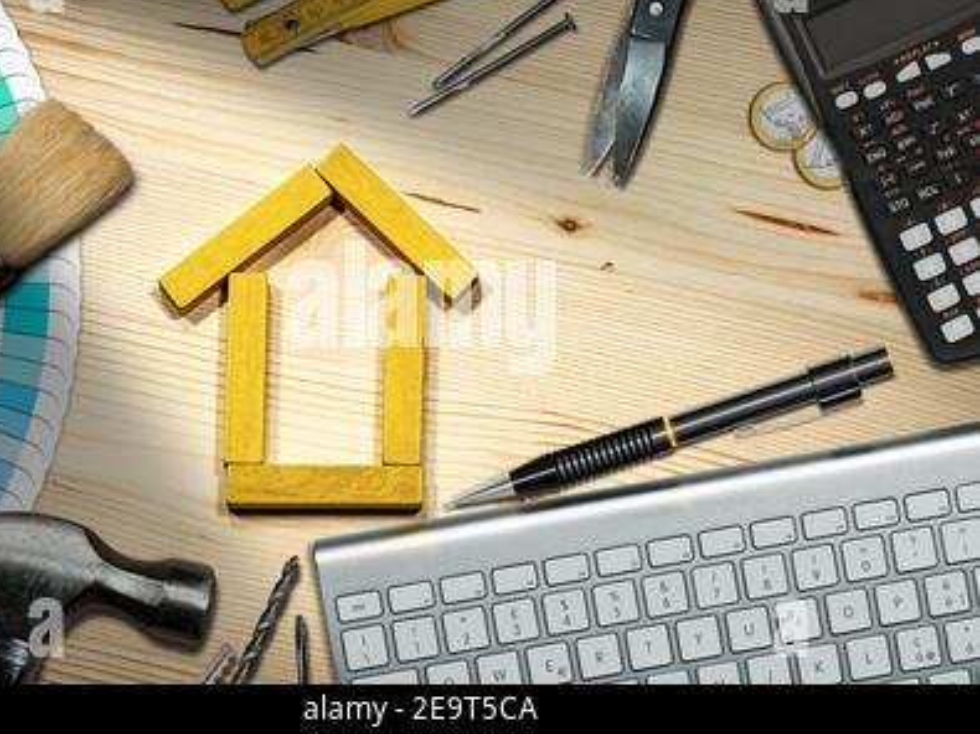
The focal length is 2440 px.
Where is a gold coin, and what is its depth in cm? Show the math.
Location: (782, 117)
Edge pixels: (767, 88), (795, 150)
Apparent size = sqrt((795 - 767)^2 + (150 - 88)^2) = 68 px
Physical size: about 2.4 cm
Distance from the camera = focal length * physical size / apparent size = 2440 * 2.4 / 68 = 86.1 cm
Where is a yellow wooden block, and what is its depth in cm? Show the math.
Location: (326, 487)
Edge pixels: (229, 487), (423, 489)
Apparent size = sqrt((423 - 229)^2 + (489 - 487)^2) = 194 px
Physical size: about 6.5 cm
Distance from the camera = focal length * physical size / apparent size = 2440 * 6.5 / 194 = 81.8 cm
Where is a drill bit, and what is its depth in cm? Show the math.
Location: (266, 623)
Edge pixels: (239, 683), (296, 559)
Apparent size = sqrt((296 - 239)^2 + (683 - 559)^2) = 136 px
Physical size: about 4.6 cm
Distance from the camera = focal length * physical size / apparent size = 2440 * 4.6 / 136 = 82.5 cm
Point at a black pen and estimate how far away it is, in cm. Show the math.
Location: (686, 430)
Edge pixels: (452, 504), (889, 365)
Apparent size = sqrt((889 - 452)^2 + (504 - 365)^2) = 459 px
Physical size: about 15.6 cm
Distance from the camera = focal length * physical size / apparent size = 2440 * 15.6 / 459 = 82.9 cm
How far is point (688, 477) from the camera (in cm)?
83.0
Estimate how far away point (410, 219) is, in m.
0.838
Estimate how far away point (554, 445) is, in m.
0.838
